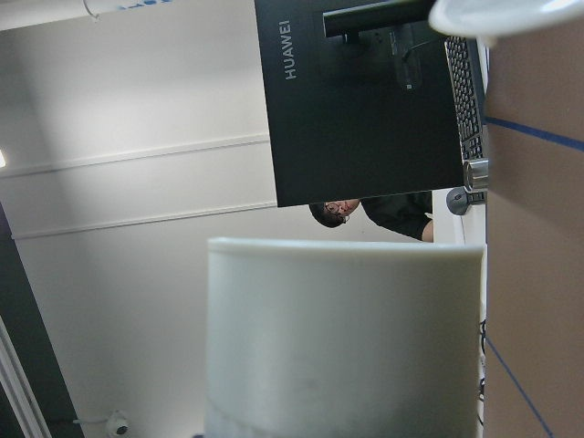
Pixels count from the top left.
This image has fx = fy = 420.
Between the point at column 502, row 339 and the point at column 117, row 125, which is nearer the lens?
The point at column 502, row 339
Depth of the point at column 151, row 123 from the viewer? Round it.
263 centimeters
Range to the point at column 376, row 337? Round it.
10 centimeters
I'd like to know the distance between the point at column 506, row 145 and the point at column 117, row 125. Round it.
251 centimeters
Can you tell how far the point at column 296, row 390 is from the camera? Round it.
10 centimeters
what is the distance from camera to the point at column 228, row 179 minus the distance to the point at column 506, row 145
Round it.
210 centimeters
